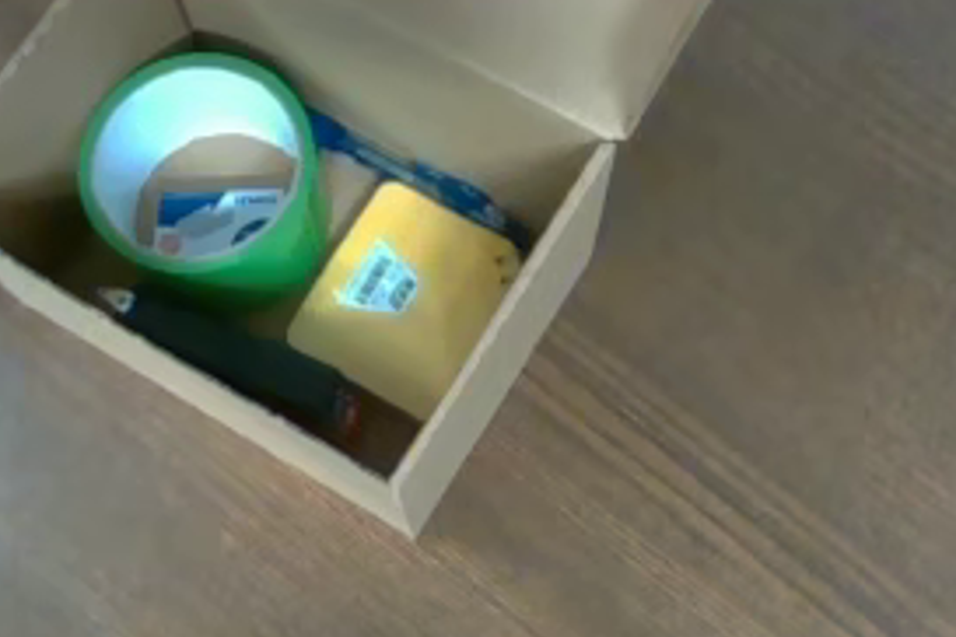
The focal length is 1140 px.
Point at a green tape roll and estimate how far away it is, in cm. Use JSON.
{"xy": [201, 96], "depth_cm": 44.4}
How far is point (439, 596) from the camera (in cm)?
43.7
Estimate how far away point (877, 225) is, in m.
0.457
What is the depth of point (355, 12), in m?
0.379
